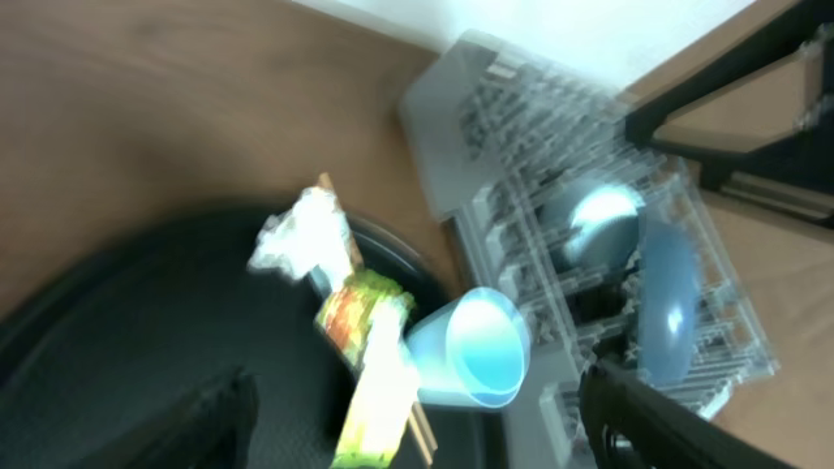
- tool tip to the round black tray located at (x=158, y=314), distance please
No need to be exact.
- 0.23 metres from the fingertips.
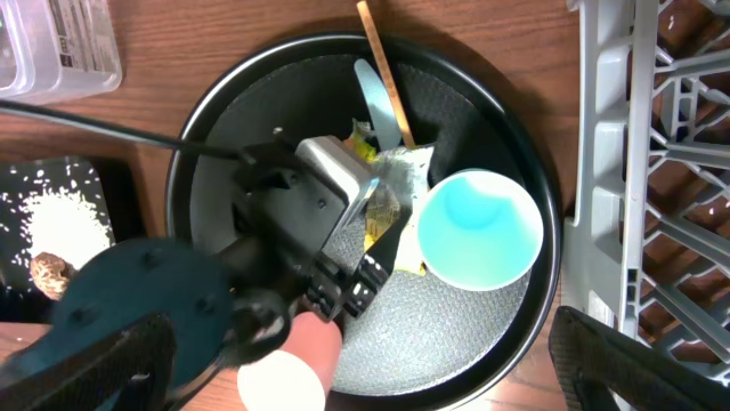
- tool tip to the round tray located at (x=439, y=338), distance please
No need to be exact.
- 0.27 metres from the fingertips.
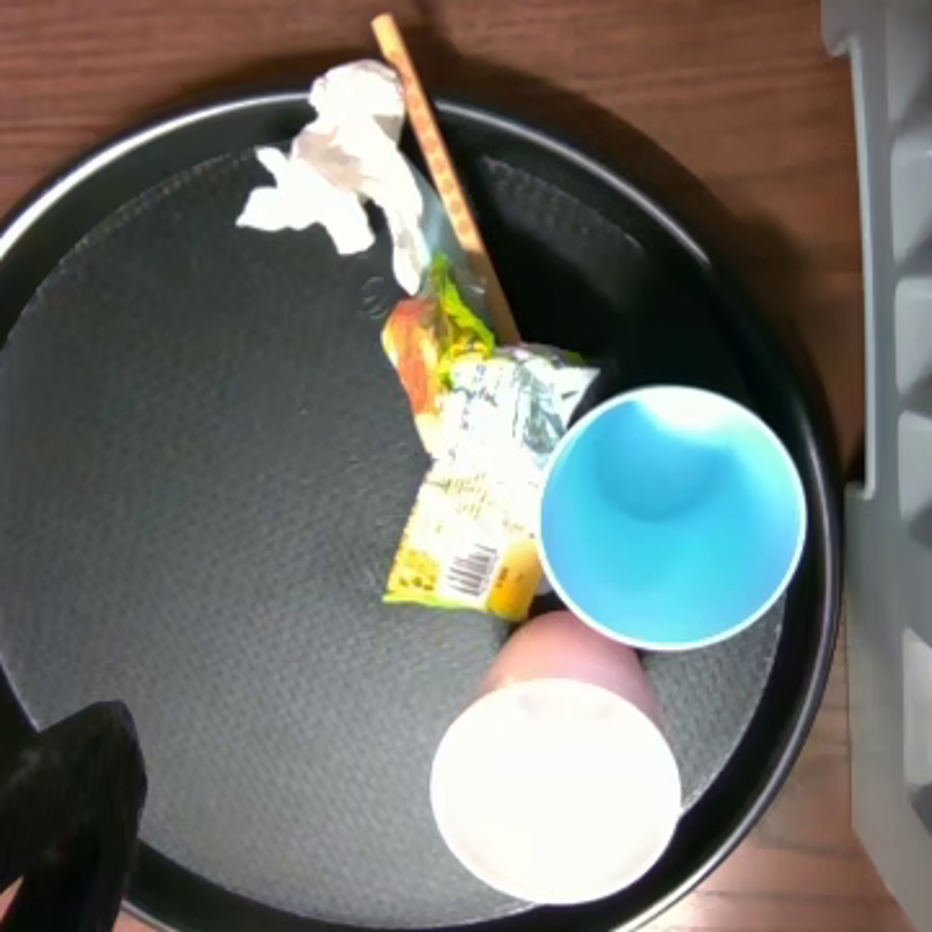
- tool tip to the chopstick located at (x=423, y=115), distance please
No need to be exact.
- 0.24 metres from the fingertips.
